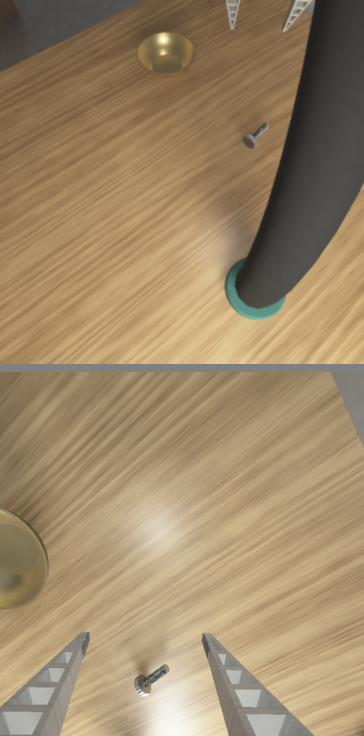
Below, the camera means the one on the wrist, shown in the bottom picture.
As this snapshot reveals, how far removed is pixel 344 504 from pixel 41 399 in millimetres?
337

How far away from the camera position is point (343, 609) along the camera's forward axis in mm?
319

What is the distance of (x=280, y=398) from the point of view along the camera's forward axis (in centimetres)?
22.6

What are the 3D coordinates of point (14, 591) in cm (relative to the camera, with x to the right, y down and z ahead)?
(-21.4, 4.8, 24.2)

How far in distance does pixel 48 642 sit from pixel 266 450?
37.6 cm

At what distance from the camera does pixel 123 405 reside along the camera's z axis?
209 millimetres

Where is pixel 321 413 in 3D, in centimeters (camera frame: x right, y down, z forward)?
(12.8, -13.5, 23.5)

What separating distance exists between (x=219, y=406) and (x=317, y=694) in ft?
1.401

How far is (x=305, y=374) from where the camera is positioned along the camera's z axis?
0.222 metres

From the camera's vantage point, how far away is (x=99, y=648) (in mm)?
307

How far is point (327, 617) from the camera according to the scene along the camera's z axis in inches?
12.64

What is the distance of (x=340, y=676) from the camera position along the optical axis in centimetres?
36.1

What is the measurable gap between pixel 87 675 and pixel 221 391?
411mm

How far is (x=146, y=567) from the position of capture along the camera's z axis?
0.271 metres

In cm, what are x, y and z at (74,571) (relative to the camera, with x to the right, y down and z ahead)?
(-14.2, 2.4, 26.2)

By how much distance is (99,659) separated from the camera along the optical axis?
31.4 cm
